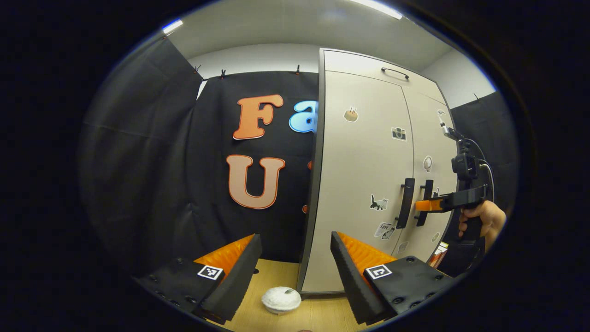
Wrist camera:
[INFO] sensor-to-pixel (374, 240) distance: 31 cm
[INFO] farther object (pixel (235, 146) | the shoe cabinet near (368, 175)): Pixel (235, 146)
[INFO] pixel (350, 152) distance from lens: 33 cm
